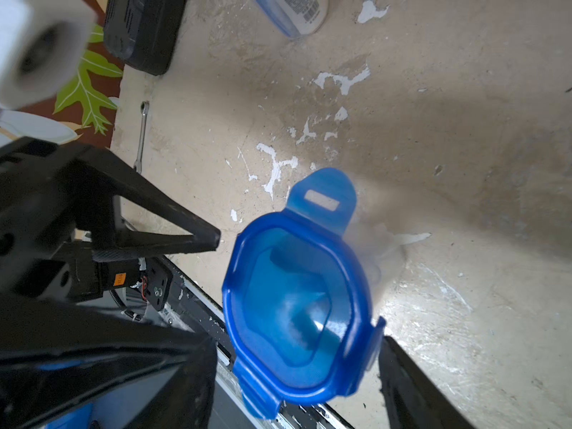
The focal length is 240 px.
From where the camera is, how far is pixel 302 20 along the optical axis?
26.0 centimetres

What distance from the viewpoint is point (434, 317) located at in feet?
0.675

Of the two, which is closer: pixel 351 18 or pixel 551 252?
pixel 551 252

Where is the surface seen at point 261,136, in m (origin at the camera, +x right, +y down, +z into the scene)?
(-0.032, -0.097, 0.324)

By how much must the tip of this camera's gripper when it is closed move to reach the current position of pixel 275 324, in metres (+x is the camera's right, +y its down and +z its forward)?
(-0.009, 0.001, 0.027)

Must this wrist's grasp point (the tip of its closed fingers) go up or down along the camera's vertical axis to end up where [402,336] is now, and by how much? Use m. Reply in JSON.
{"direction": "down", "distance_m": 0.056}

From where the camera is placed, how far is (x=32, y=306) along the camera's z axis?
0.078m

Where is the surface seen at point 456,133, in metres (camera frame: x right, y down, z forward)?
(0.145, -0.064, 0.199)

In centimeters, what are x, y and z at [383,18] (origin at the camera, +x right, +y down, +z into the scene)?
(9.8, -18.2, 23.6)

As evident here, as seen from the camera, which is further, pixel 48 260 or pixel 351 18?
pixel 351 18

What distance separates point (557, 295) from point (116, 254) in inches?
11.89

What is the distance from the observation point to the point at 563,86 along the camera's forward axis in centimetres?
16.3

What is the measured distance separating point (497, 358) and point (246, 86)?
1.261 feet

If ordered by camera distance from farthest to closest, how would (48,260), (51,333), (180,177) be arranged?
1. (180,177)
2. (48,260)
3. (51,333)

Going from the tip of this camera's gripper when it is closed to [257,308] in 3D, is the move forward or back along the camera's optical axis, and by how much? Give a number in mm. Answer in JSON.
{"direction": "forward", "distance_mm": 33}

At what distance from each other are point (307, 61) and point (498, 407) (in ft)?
1.160

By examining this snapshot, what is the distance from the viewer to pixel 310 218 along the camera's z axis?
11.4 cm

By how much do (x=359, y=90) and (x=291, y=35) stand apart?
0.377 ft

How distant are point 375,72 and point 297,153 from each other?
0.370 feet

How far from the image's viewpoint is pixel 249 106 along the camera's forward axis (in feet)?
1.105

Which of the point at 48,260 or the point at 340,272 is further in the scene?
the point at 48,260

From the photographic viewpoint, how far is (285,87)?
303 millimetres

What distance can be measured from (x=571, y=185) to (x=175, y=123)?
19.72 inches

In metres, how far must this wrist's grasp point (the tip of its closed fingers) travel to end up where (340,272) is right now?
0.034

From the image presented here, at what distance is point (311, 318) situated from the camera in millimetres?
112

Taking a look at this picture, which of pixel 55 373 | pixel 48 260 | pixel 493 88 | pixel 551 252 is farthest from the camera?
pixel 493 88

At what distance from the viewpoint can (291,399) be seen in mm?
116
